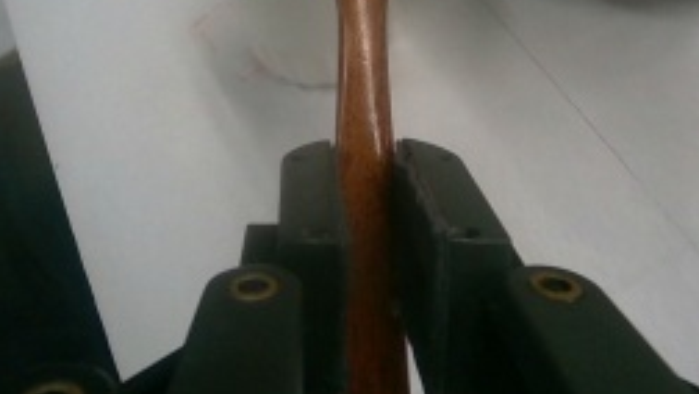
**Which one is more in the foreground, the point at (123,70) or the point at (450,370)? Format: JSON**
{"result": "point at (450,370)"}

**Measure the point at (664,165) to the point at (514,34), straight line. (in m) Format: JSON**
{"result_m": 0.077}

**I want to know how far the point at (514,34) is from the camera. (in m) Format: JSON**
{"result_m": 0.252}

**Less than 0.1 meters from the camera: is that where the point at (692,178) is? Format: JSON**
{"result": false}

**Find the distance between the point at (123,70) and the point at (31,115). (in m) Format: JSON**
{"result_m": 0.135}

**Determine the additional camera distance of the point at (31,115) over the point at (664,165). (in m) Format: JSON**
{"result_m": 0.142}

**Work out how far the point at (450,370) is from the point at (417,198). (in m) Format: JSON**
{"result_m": 0.023}

